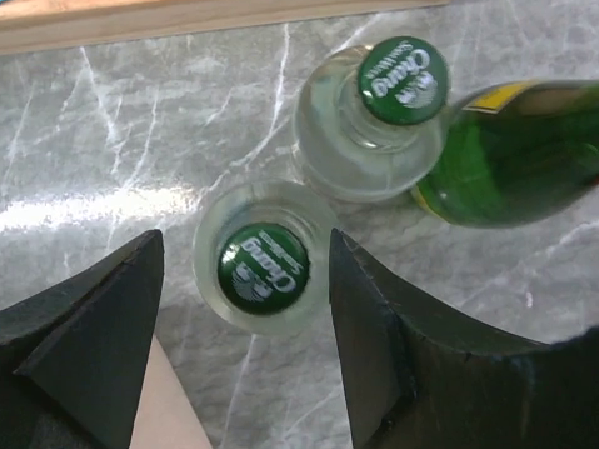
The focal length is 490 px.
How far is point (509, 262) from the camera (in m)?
0.300
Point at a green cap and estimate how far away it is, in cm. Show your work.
Position in the image: (403, 79)
Edge pixels: (358, 80), (448, 80)
Size in pixels = 448 - 358 = 90 px
Actual size: about 2.6 cm
Depth = focal length * actual size / size in pixels = 490 * 2.6 / 90 = 14.2 cm
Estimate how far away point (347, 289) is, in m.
0.116
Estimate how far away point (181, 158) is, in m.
0.315
